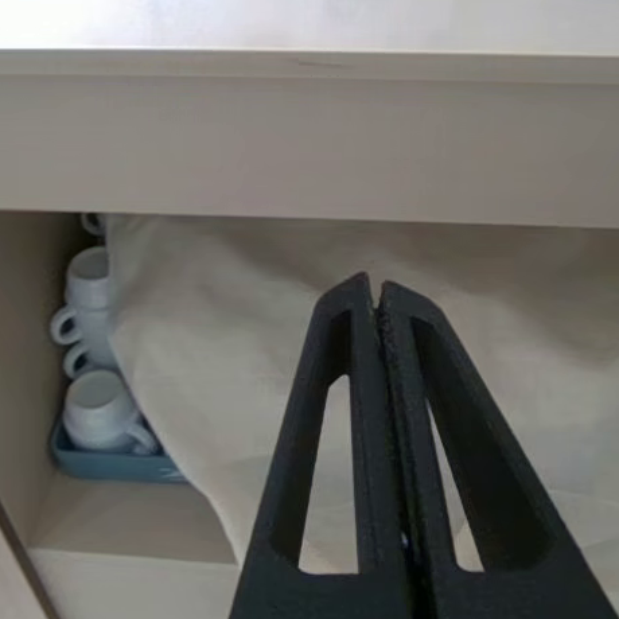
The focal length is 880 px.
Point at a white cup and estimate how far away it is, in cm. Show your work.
Location: (104, 420)
Endpoints: (78, 377), (118, 451)
Apparent size = √((118 − 78)² + (451 − 377)²) = 84 px
Physical size ≈ 7.9 cm
Depth = focal length × physical size / apparent size = 880 × 7.9 / 84 = 82.8 cm
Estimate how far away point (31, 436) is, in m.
0.800
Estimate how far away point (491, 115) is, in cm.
43.6
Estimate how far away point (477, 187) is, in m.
0.470
